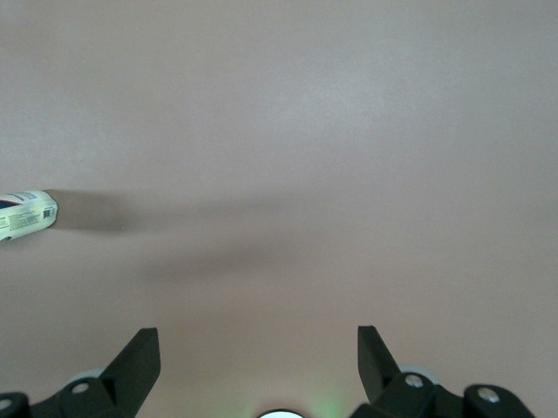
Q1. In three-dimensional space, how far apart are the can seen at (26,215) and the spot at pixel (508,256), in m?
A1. 0.825 m.

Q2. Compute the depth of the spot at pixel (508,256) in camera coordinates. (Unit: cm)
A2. 61.6 cm.

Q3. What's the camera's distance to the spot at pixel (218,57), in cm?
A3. 56.1 cm.

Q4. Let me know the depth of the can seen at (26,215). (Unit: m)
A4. 0.519 m.

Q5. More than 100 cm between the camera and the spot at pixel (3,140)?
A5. No.

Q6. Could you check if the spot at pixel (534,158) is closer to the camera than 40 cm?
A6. No.

